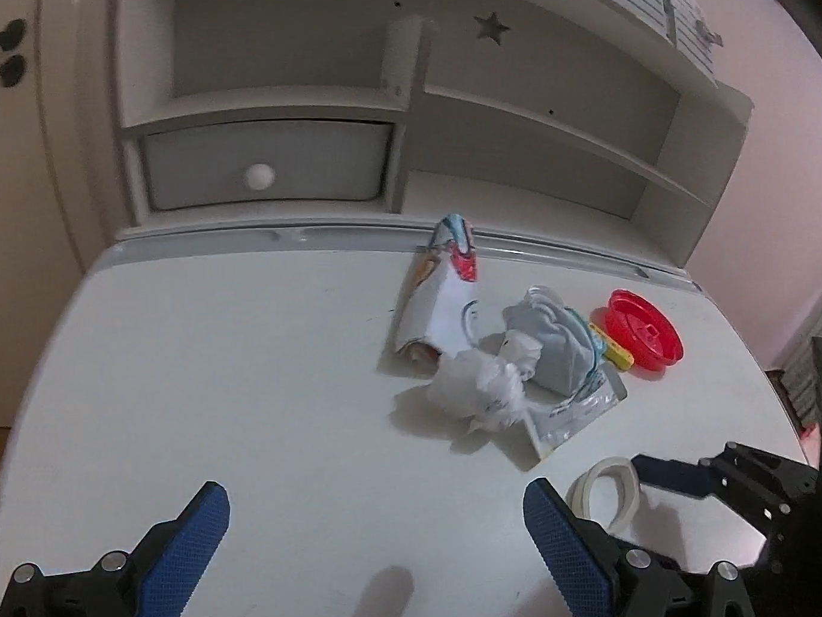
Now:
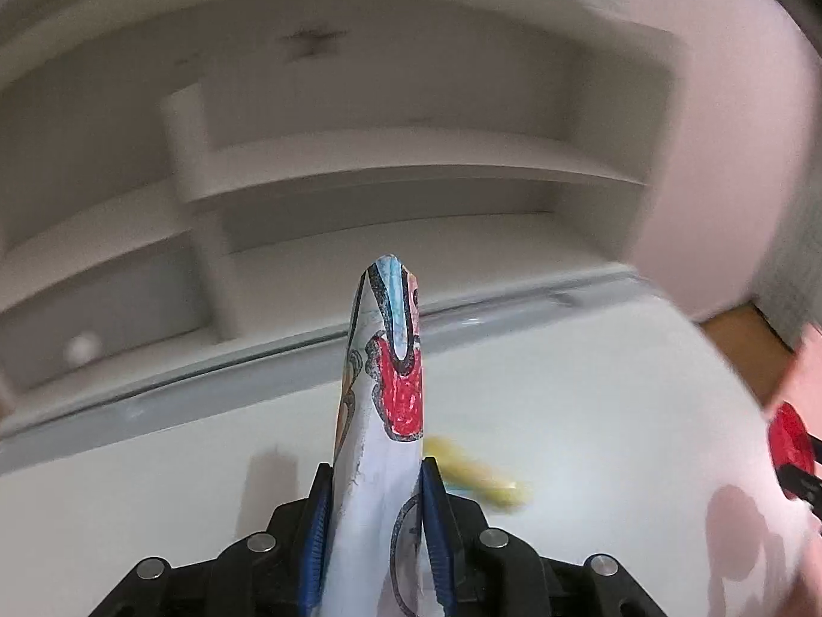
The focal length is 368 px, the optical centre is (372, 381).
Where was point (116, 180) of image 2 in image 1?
[305, 74]
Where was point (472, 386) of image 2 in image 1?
[580, 292]
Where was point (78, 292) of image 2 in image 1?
[279, 128]
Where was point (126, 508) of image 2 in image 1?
[286, 294]
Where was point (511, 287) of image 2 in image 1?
[601, 250]
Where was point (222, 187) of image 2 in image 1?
[432, 94]
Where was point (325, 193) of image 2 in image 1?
[466, 144]
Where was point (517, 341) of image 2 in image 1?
[607, 280]
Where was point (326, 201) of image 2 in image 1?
[465, 150]
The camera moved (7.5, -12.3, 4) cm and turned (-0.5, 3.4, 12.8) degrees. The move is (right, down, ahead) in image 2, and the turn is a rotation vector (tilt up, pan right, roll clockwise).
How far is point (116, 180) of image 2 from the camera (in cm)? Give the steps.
Same point in image 1: (305, 74)
Lens distortion: too large to triangulate
Estimated depth ≈ 24.0 cm
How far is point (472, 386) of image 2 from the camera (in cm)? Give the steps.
Same point in image 1: (580, 292)
Lens distortion: too large to triangulate
Estimated depth ≈ 25.3 cm
